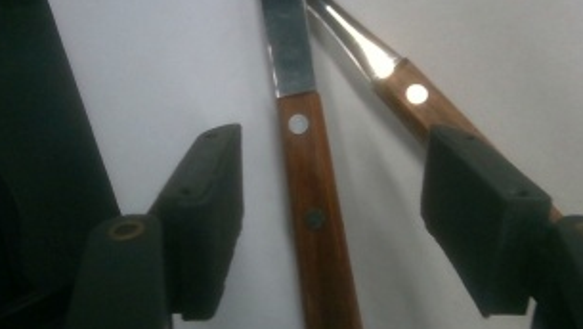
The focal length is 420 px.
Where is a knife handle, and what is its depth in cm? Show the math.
Pixel: (322, 257)
Edges: (295, 230), (340, 223)
Size in pixels = √((340 − 295)² + (230 − 223)²) = 46 px
Actual size ≈ 1.3 cm
Distance from the camera = focal length × actual size ÷ size in pixels = 420 × 1.3 ÷ 46 = 11.9 cm
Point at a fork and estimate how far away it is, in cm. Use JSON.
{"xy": [419, 102], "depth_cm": 12.1}
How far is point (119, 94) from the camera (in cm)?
13.9
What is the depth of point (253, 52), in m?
0.14
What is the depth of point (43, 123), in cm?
19.1
